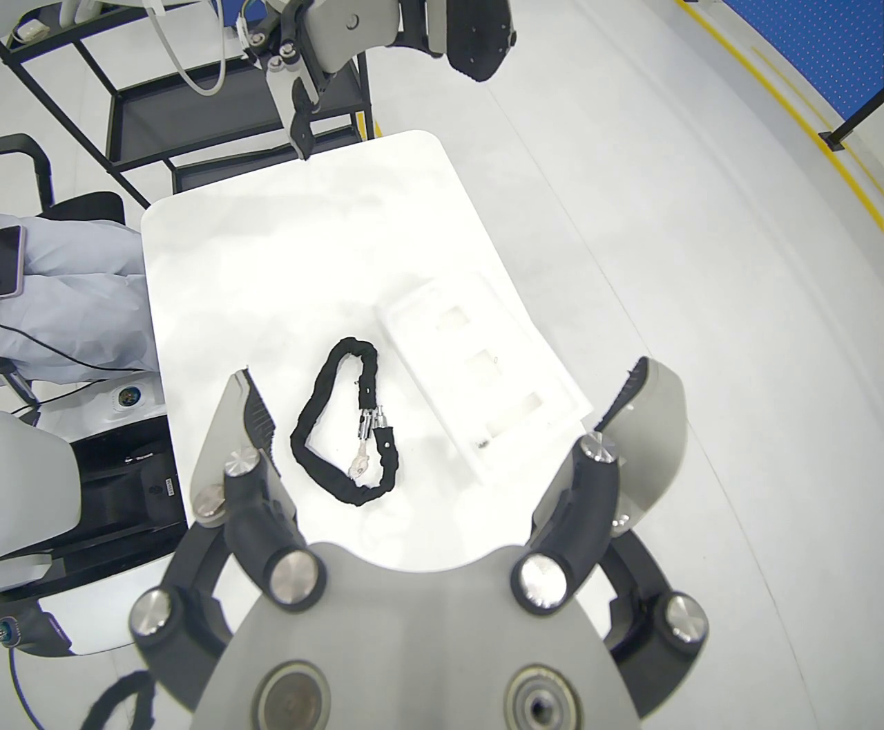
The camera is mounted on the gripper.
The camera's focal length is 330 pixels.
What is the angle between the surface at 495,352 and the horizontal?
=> 3 degrees
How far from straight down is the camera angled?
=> 15 degrees
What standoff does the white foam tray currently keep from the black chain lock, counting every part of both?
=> 0.029 m
